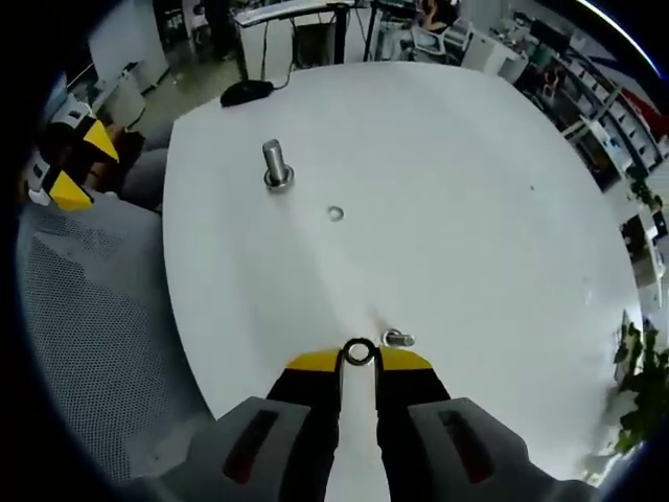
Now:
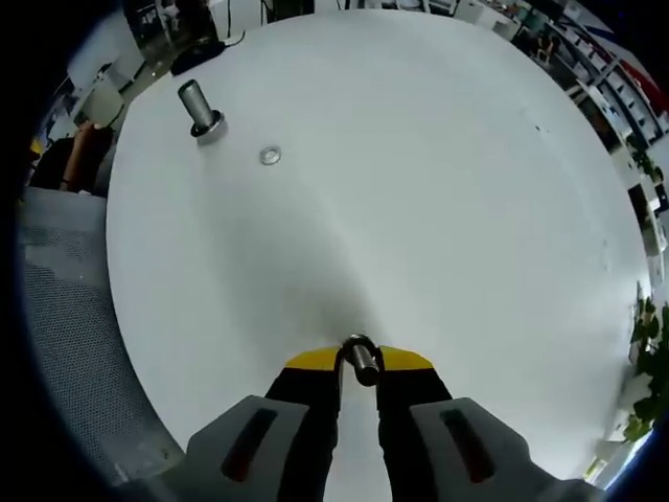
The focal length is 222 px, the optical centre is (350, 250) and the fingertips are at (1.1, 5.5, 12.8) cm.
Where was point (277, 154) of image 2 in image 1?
[341, 212]
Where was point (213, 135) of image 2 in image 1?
[284, 187]
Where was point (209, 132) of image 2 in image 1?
[282, 185]
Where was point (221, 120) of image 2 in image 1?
[291, 176]
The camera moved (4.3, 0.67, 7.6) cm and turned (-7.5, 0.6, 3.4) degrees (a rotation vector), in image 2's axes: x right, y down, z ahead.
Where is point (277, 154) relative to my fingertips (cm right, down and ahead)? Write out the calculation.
Same point in image 1: (341, 212)
Lens distortion: too large to triangulate
Depth by eye: about 16.3 cm
Right of the camera: about -6.0 cm
Down from the camera: about -7.9 cm
Offset = (right, down, depth) - fingertips = (-6.0, -7.9, 16.3) - (1.1, 5.5, 12.8) = (-7.1, -13.4, 3.5) cm
Between the fingers? no
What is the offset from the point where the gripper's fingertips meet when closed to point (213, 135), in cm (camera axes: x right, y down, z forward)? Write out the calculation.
Same point in image 1: (284, 187)
Lens distortion: too large to triangulate
Depth by eye: about 15.7 cm
Right of the camera: about -12.7 cm
Down from the camera: about -10.7 cm
Offset = (right, down, depth) - fingertips = (-12.7, -10.7, 15.7) - (1.1, 5.5, 12.8) = (-13.8, -16.2, 2.9) cm
Between the fingers? no
